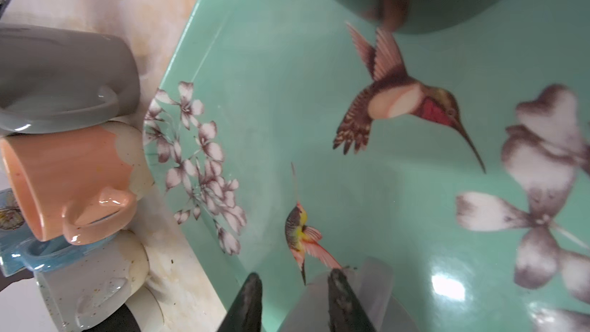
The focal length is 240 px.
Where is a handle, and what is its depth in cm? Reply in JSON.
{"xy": [79, 234], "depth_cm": 18.2}
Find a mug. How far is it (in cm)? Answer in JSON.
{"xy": [43, 80], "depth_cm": 18.0}
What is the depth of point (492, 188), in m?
0.100
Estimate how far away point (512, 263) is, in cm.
10.2
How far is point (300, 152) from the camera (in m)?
0.148
